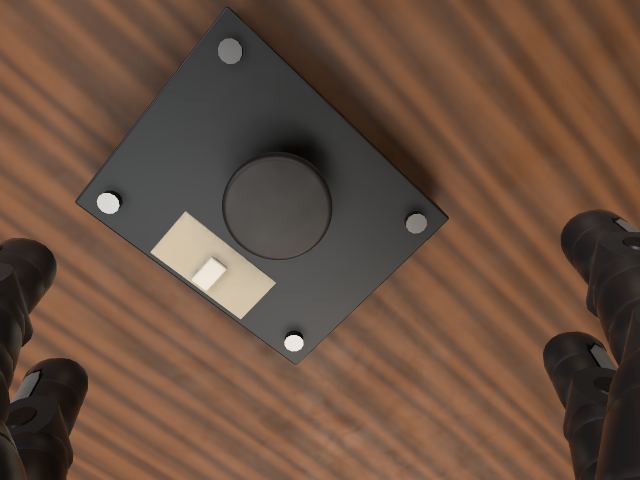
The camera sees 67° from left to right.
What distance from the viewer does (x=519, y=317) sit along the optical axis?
1.516 ft

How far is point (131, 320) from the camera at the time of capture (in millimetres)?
446

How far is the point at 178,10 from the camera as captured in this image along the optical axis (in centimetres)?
35.7

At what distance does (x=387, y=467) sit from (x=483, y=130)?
362 mm

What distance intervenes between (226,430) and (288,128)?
0.320 m

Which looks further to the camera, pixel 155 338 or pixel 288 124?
pixel 155 338

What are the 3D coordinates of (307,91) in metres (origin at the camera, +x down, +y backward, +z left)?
(-0.103, -0.338, 0.009)

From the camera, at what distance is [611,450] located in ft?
0.188

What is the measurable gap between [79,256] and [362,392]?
0.294 meters

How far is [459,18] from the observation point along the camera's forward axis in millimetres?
366

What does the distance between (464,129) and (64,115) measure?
31.8 cm

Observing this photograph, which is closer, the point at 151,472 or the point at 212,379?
the point at 212,379

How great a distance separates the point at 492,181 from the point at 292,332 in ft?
0.694

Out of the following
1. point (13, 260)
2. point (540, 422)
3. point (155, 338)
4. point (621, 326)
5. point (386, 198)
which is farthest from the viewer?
point (540, 422)

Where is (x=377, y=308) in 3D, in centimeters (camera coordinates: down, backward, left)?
(6.4, -45.2, -5.4)

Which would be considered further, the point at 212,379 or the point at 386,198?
the point at 212,379

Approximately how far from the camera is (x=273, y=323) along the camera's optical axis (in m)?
0.402

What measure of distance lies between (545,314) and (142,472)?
0.440 meters

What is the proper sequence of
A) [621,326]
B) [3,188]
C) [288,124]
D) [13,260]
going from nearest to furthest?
[621,326] < [13,260] < [288,124] < [3,188]

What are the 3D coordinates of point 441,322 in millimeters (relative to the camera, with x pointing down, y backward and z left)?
(78, -461, -115)

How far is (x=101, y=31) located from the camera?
360 mm

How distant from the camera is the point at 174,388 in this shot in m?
0.475

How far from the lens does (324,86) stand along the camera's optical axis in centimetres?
38.0
